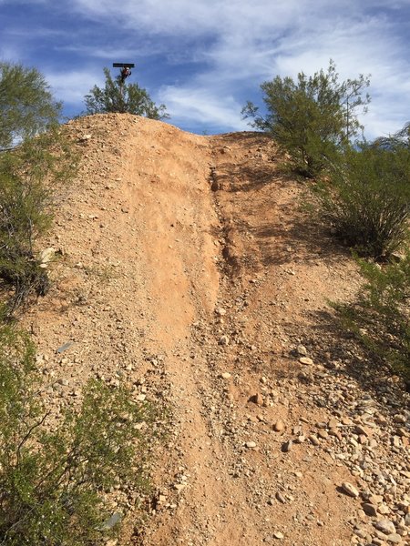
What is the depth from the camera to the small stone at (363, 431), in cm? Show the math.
Edge pixels: (354, 427), (370, 432)
Real size parallel to the image plane: about 17.3 cm
Size in the image = sqrt((370 - 354)^2 + (432 - 427)^2) = 17 px
Focal length: about 420 px
Depth = focal length * real size / size in the image = 420 * 17.3 / 17 = 427.4 cm
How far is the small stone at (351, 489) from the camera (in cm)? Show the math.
Edge pixels: (342, 482), (357, 497)
Real size parallel to the image plane: about 19.3 cm
Size in the image = sqrt((357 - 342)^2 + (497 - 482)^2) = 21 px
Depth = focal length * real size / size in the image = 420 * 19.3 / 21 = 386.0 cm
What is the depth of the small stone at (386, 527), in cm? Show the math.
Edge pixels: (376, 521), (395, 532)
Real size parallel to the image plane: about 18.4 cm
Size in the image = sqrt((395 - 376)^2 + (532 - 521)^2) = 22 px
Depth = focal length * real size / size in the image = 420 * 18.4 / 22 = 351.3 cm
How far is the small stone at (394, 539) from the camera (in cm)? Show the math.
Edge pixels: (387, 538), (401, 538)
Real size parallel to the image plane: about 12.1 cm
Size in the image = 401 - 387 = 14 px
Depth = focal length * real size / size in the image = 420 * 12.1 / 14 = 363.0 cm
